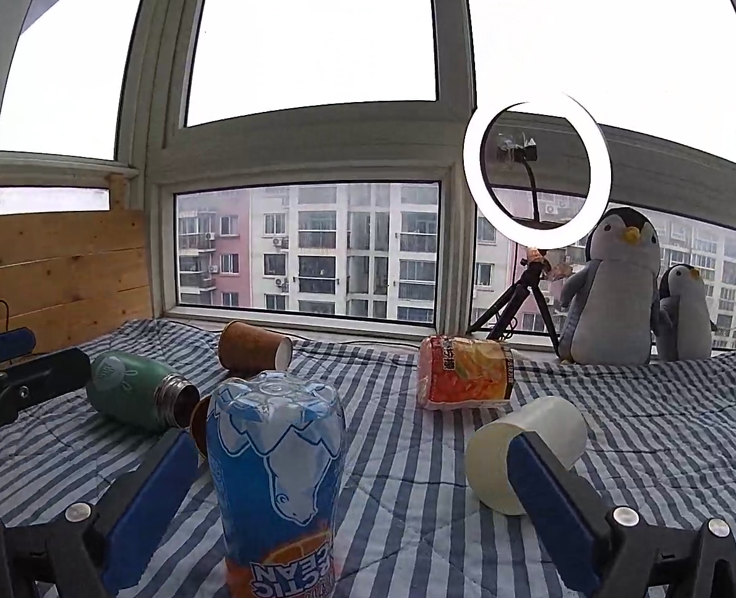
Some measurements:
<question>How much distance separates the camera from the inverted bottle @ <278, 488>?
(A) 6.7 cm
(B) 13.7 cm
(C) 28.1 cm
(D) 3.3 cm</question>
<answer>(B)</answer>
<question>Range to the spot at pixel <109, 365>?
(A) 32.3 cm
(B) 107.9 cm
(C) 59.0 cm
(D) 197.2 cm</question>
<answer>(A)</answer>
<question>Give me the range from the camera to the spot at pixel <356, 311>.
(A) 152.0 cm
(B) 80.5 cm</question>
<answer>(B)</answer>
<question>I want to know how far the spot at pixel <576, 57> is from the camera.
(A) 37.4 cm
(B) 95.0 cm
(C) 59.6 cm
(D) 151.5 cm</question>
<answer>(C)</answer>
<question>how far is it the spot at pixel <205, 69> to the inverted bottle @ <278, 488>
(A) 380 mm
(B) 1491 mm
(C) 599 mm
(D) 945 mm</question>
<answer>(D)</answer>
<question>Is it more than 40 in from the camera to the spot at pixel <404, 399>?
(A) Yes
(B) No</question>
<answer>(B)</answer>
